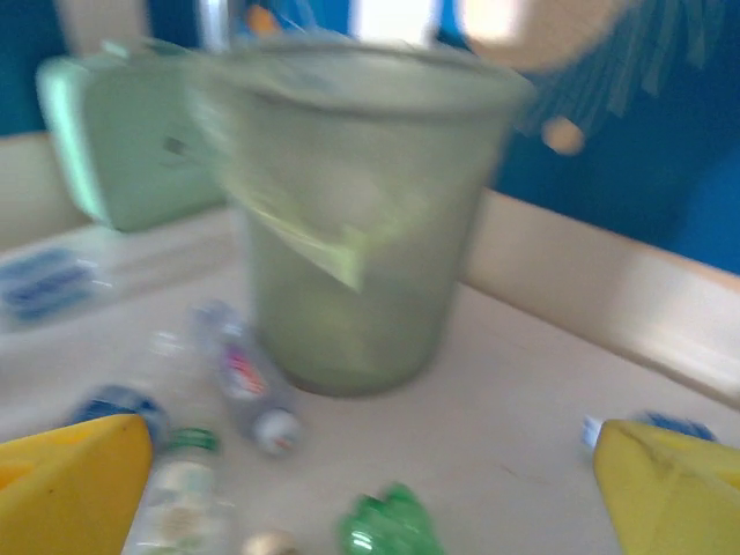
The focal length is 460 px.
Query: Which way do you shift the gripper sideways to widen the gap between it and the green bottle at [387, 526]?
Result: Left
Query: In the camera image, which side of the bin at [348, 230] is the hand on: right or left?
Result: Right
Query: Picture the gripper moving 0.43 m forward the way it points: would its fingertips end up short of the bin at [348, 230]? (yes/no)
Result: No
